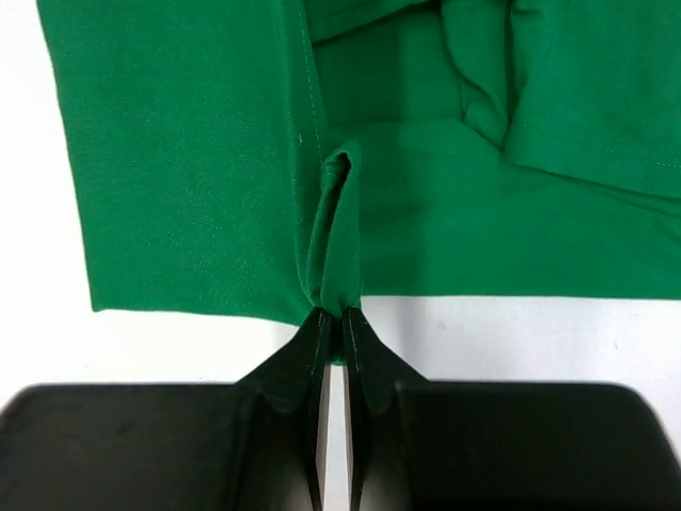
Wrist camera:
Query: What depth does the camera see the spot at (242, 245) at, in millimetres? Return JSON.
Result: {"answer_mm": 200}
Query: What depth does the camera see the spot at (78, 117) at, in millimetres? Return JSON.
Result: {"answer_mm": 192}
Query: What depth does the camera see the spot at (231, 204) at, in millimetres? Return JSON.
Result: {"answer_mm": 195}
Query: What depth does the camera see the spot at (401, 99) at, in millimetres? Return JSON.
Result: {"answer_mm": 196}
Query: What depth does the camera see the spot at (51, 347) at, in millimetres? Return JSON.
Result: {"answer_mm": 247}
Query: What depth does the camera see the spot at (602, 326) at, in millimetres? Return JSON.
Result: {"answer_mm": 222}
